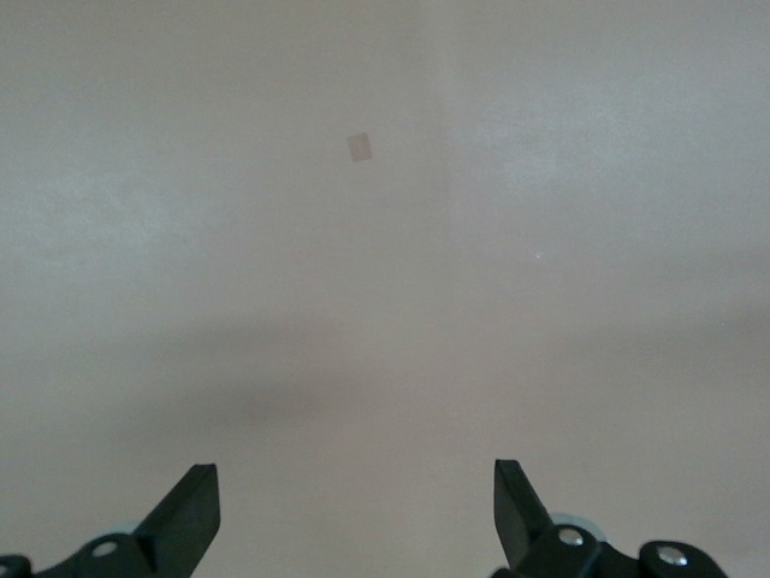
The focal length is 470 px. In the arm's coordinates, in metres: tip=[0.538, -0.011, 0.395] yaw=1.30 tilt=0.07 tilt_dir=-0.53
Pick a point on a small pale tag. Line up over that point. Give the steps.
Small pale tag: pixel (359, 141)
Going straight down, the gripper lands at: (386, 294)
Gap right in the picture: about -0.029 m
Gap up in the picture: about 0.178 m
Picture right, in the arm's axes = (cos(yaw), sin(yaw)) = (cos(1.30), sin(1.30)) = (0.267, 0.964)
Picture up, in the arm's axes = (-sin(yaw), cos(yaw)) = (-0.964, 0.267)
Move = gap right * picture right + gap up * picture up = -0.029 * (0.267, 0.964) + 0.178 * (-0.964, 0.267) = (-0.179, 0.020) m
Target = tip + move = (0.538, -0.011) + (-0.179, 0.020) = (0.359, 0.009) m
Length of the move = sqrt((-0.179)^2 + 0.020^2) = 0.180 m
Lined up already (within 0.02 m)? 0.180 >= 0.02, so no
